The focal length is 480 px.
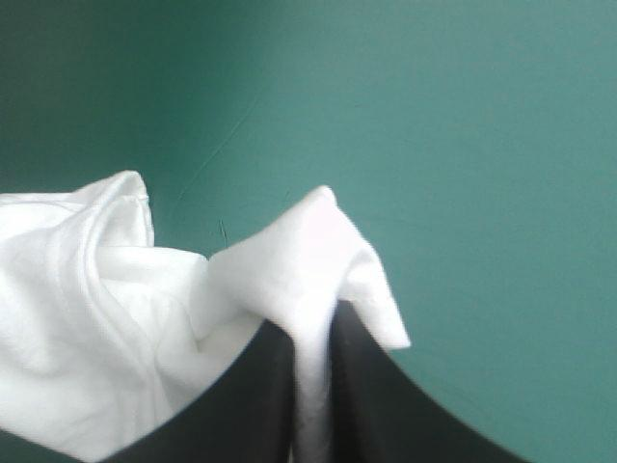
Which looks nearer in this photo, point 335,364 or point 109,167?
point 335,364

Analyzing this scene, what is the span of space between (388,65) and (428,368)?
0.155 m

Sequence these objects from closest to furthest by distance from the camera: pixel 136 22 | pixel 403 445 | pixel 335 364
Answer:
pixel 403 445
pixel 335 364
pixel 136 22

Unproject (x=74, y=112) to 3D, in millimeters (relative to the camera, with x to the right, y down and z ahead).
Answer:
(-117, -49, 242)

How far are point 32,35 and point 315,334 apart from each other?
0.792ft

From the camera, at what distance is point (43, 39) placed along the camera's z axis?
0.253m

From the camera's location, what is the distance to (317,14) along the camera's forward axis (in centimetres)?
26.5

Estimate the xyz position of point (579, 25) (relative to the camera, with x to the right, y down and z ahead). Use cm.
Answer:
(15.2, -10.2, 26.9)

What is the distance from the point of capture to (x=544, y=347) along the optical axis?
216 millimetres

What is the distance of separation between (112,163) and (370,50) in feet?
0.481

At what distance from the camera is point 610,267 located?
0.228 m

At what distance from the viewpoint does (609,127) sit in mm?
250

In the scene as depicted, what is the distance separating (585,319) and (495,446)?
0.618 feet

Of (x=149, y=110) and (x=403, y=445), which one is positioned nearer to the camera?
(x=403, y=445)

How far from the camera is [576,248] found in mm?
230

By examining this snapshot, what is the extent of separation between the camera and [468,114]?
9.82 inches

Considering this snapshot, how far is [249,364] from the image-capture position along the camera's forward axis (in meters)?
0.087
